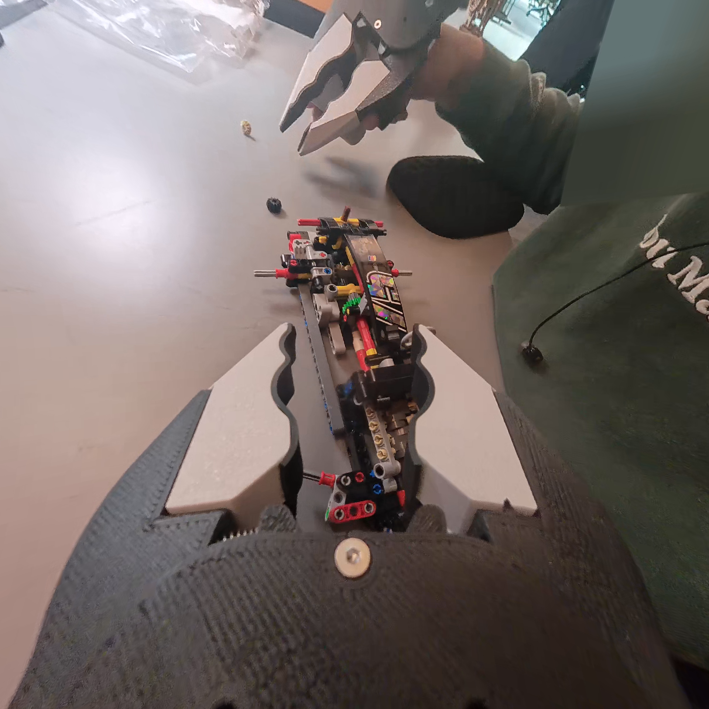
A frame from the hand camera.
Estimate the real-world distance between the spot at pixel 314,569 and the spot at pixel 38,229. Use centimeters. 28.5 centimeters
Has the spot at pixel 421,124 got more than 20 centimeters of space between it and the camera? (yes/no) yes
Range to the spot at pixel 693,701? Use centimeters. 16.1 centimeters
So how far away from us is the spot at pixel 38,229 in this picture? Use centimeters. 20.2 centimeters
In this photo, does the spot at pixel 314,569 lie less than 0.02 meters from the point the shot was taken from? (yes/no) no
